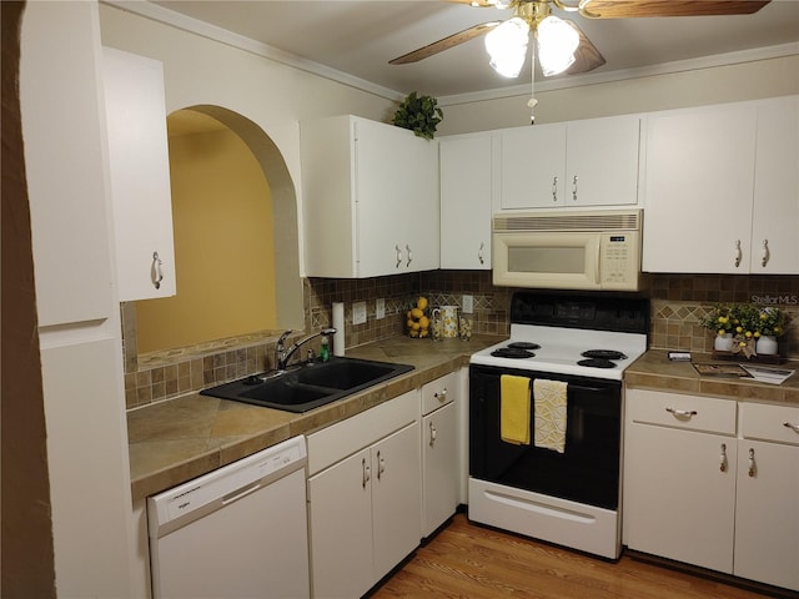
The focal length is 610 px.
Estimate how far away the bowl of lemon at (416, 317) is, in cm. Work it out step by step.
Opposite edges: (419, 297), (424, 337)
Actual span ~ 24.6 cm
Apparent span = sqrt((424 - 419)**2 + (337 - 297)**2) = 40 px
Depth = focal length * actual span / apparent span = 610 * 24.6 / 40 = 375.1 cm
